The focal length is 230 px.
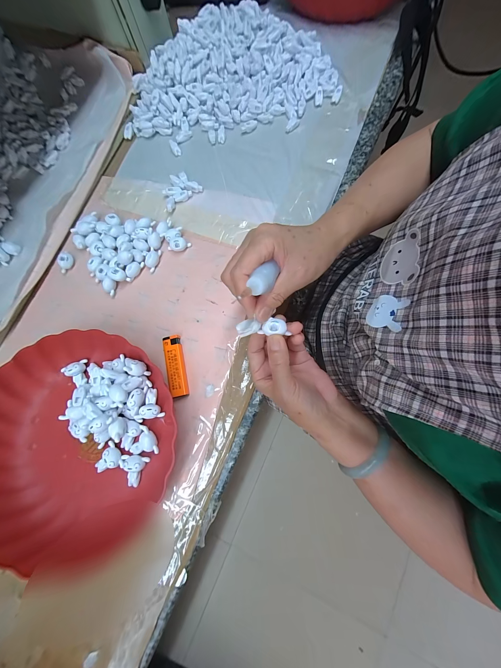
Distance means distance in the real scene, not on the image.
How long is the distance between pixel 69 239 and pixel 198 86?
1.085ft

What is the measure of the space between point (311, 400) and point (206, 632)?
56.84 inches

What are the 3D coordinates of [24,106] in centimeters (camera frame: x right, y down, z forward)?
(-39.7, -40.0, 39.9)

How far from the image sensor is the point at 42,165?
0.374 metres

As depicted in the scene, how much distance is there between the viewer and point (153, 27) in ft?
1.250

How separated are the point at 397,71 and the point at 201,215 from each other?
0.442 m

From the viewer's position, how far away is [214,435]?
0.947 ft

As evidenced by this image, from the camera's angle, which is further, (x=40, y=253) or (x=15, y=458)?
(x=40, y=253)

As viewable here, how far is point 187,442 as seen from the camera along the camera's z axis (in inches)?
11.25

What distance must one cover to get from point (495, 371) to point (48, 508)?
0.457 metres

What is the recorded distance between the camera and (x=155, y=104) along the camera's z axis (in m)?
0.383

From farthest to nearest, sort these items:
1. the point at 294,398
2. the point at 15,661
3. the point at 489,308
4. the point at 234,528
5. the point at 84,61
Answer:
the point at 234,528 → the point at 84,61 → the point at 15,661 → the point at 294,398 → the point at 489,308

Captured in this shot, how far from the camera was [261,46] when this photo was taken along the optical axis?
0.379m

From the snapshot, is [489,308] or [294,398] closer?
[489,308]

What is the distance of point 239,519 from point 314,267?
1100 millimetres

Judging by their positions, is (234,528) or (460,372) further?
(234,528)

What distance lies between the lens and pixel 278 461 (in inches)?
40.62

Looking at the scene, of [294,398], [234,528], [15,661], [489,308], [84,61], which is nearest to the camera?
[489,308]

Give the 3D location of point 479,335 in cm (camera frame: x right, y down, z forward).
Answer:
(14.5, 0.1, 14.4)

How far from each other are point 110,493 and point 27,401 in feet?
0.540

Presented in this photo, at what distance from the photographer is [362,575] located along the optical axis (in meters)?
0.875

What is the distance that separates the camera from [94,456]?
0.943ft

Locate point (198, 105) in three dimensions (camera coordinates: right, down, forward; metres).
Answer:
(-0.088, -0.387, 0.384)
